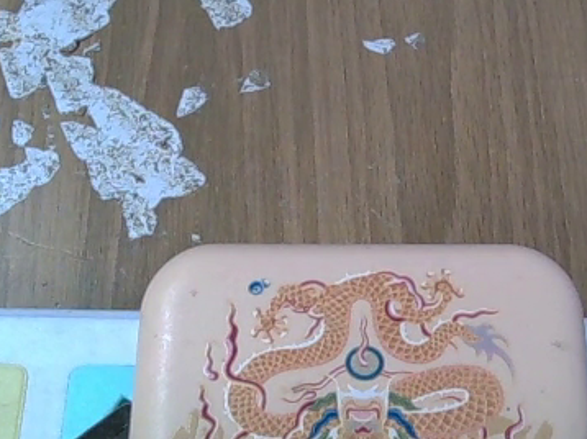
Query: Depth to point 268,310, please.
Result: 78 mm
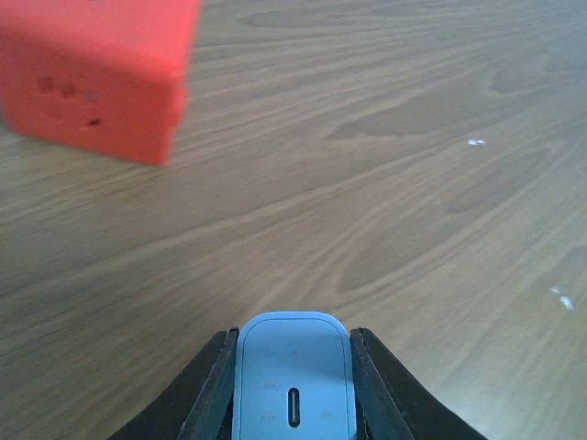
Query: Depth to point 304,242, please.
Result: 174 mm
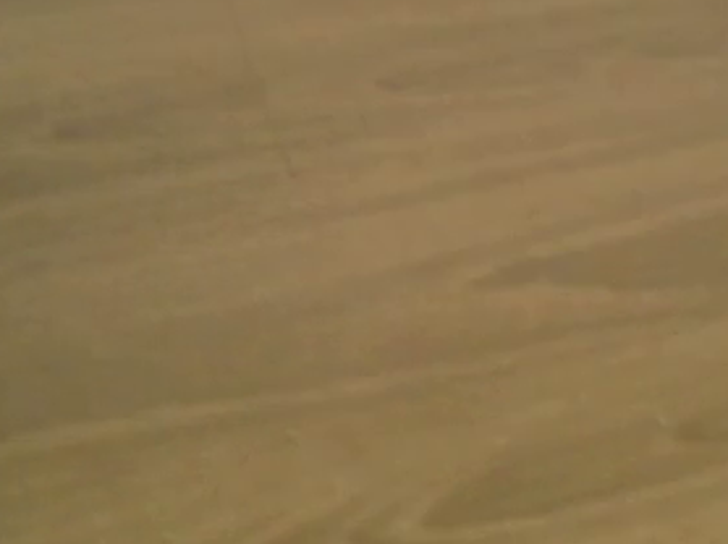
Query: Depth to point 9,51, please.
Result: 373 mm
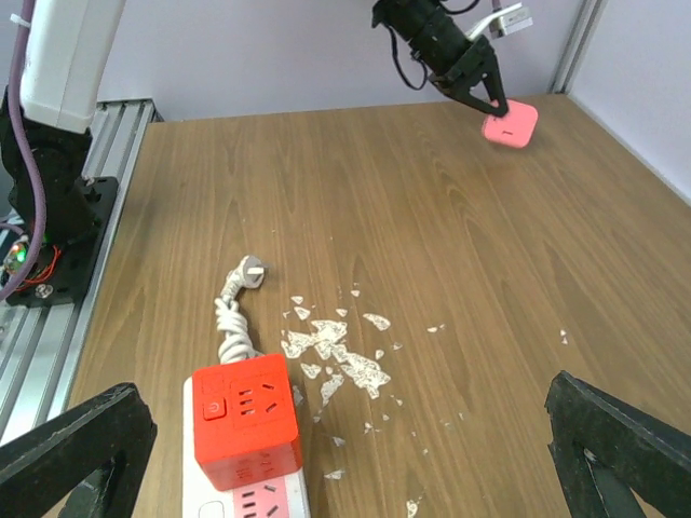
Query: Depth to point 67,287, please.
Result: 415 mm
